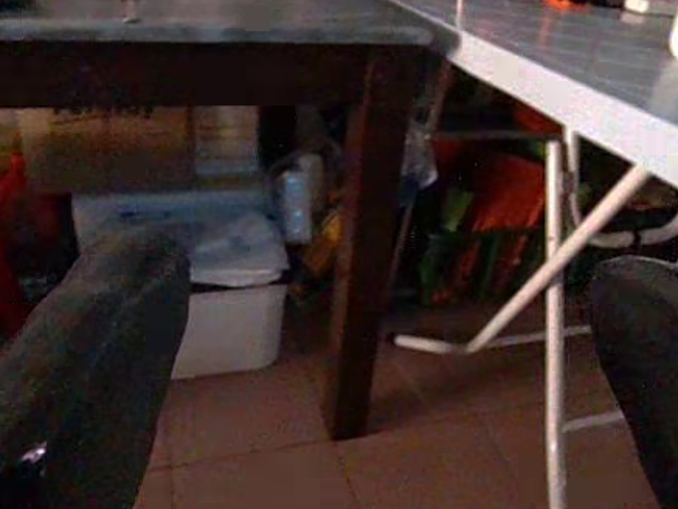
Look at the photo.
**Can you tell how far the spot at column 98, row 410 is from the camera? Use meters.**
It's roughly 0.069 m from the lens.

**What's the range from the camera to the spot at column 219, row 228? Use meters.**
Somewhere near 1.174 m.

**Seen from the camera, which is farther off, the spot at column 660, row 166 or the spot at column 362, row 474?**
The spot at column 362, row 474 is further.

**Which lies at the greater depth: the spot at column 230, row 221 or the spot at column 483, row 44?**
the spot at column 230, row 221

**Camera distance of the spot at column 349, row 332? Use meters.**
Roughly 0.991 m from the viewpoint.

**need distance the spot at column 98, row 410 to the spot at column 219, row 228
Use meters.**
roughly 1.124 m

